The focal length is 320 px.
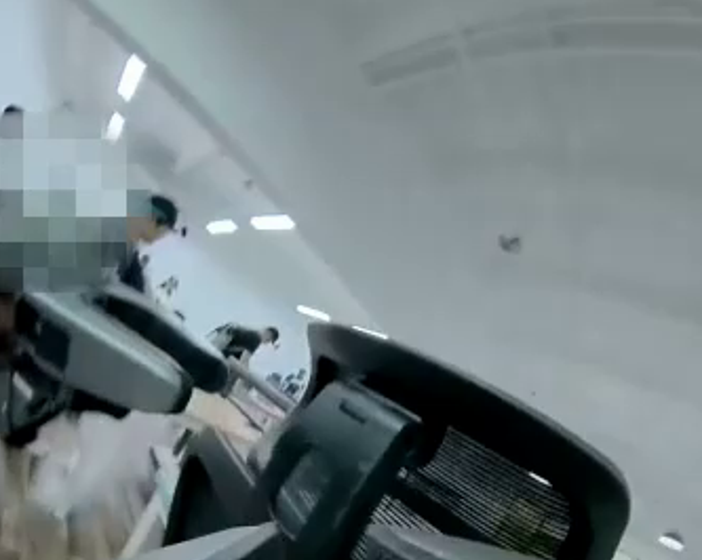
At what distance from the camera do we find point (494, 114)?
3.31 meters

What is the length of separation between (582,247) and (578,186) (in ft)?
2.85

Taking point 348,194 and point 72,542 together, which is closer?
point 72,542

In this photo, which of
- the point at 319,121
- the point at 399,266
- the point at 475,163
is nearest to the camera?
the point at 319,121

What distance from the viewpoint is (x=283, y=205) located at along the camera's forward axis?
3297 mm

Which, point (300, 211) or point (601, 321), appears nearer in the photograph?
point (300, 211)

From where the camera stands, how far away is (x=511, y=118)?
324.4cm

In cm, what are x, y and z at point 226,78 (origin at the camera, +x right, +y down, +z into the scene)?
(-102.3, -181.2, 259.1)

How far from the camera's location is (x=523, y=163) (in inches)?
139.95

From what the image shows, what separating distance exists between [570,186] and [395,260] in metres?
2.33

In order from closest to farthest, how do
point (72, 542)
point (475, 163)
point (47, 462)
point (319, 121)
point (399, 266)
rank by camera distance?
point (72, 542) → point (47, 462) → point (319, 121) → point (475, 163) → point (399, 266)

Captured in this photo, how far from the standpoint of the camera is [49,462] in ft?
5.13

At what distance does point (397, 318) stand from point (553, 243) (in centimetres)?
240.9

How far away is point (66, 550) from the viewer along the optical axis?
0.95 metres

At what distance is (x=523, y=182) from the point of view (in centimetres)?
371.9

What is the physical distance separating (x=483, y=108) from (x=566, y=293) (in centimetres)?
278.2

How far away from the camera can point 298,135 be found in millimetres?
3184

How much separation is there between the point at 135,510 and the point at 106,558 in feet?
2.32

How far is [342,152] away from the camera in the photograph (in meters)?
3.56

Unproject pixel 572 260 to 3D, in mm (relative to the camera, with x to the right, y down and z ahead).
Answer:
(2956, -389, 3984)

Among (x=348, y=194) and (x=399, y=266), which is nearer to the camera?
(x=348, y=194)

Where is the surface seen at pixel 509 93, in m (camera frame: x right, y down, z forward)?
(1.577, -1.927, 3.027)

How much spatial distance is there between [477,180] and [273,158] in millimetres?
2495
